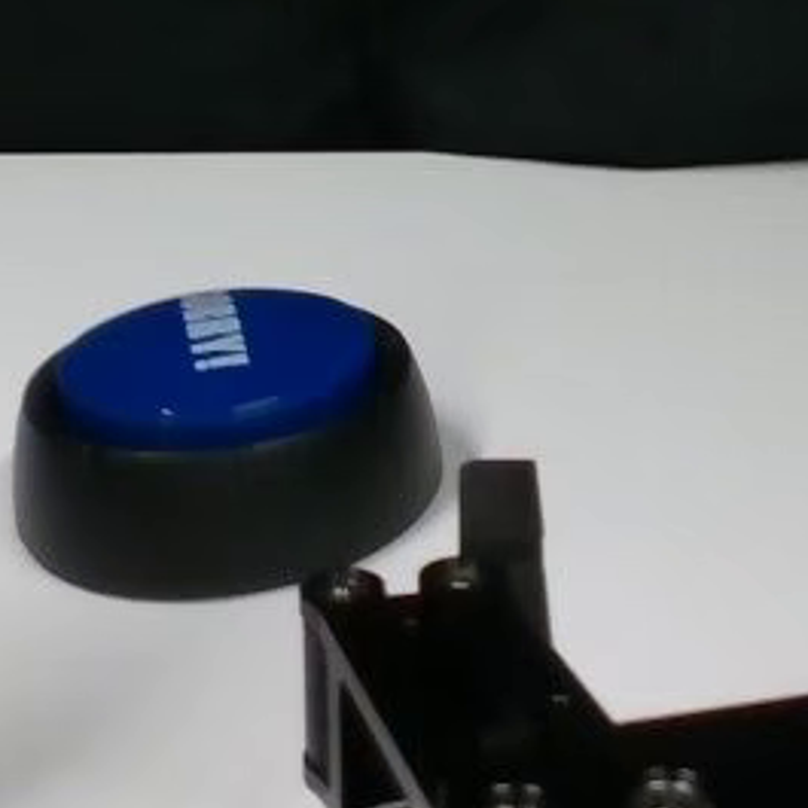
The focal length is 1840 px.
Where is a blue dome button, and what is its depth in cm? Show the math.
Location: (202, 370)
Endpoints: (56, 370), (373, 370)
Span in the image = 373 - 56 = 317 px
Real span ≈ 6.4 cm
Depth = focal length · real span / span in the image = 1840 · 6.4 / 317 = 37.1 cm
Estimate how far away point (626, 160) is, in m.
0.57
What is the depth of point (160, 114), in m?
0.62
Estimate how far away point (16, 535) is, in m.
0.38
